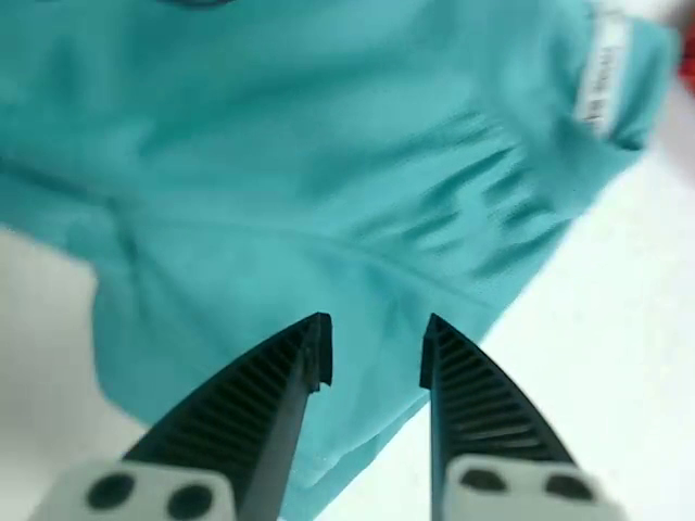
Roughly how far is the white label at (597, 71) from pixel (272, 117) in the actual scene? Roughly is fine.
~0.12 m.
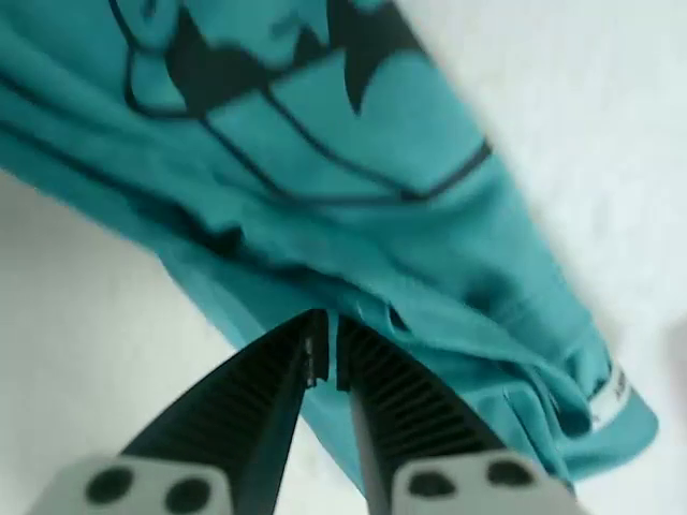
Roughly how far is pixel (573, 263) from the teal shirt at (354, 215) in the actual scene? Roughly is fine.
~0.08 m.
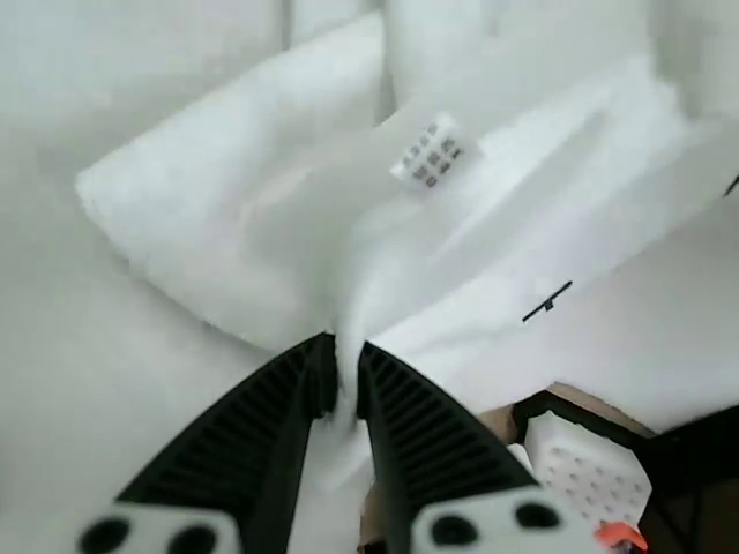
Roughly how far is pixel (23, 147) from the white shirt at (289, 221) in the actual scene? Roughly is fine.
~0.08 m.
